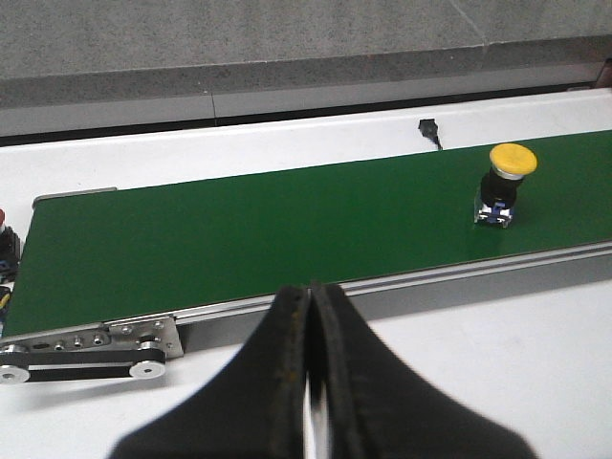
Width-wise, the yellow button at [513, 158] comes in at 3 centimeters.
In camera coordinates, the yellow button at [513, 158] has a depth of 39 centimeters.
